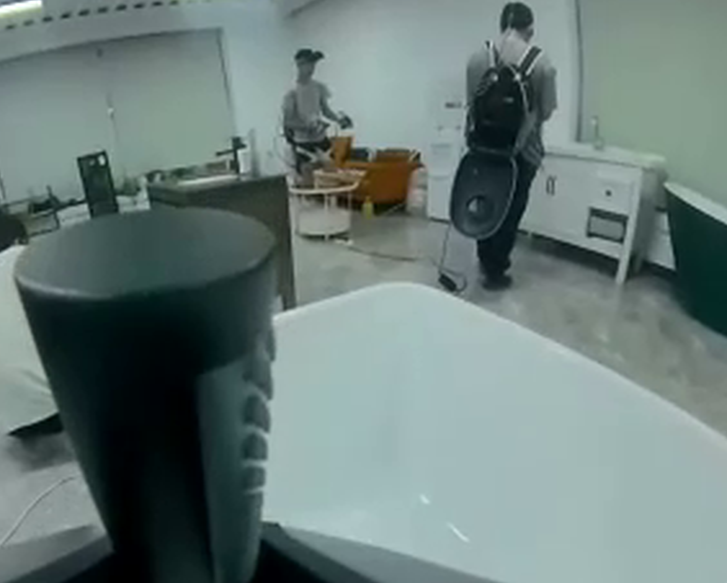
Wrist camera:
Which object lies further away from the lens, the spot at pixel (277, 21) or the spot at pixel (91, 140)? the spot at pixel (277, 21)
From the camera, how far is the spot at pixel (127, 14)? 3.95 meters
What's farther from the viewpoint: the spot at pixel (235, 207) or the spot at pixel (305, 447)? the spot at pixel (235, 207)
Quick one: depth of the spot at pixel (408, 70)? 4.19 meters
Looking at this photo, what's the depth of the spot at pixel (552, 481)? 0.69 meters
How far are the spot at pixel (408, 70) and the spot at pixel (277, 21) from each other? 2.47 meters
